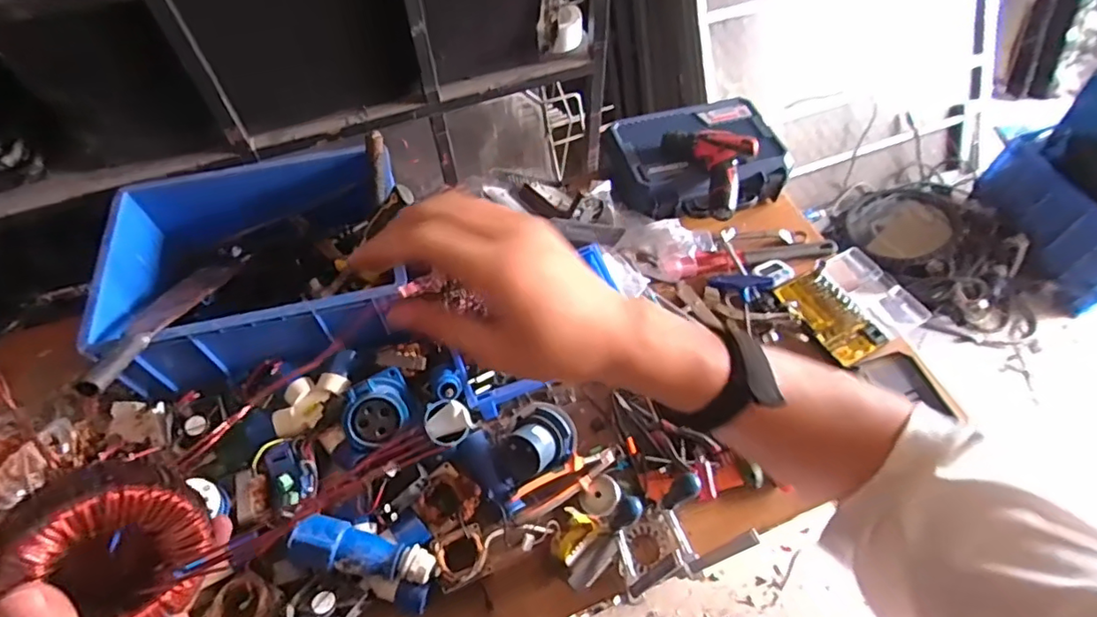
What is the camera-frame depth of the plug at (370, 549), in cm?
78.4
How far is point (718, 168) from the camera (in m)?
1.078
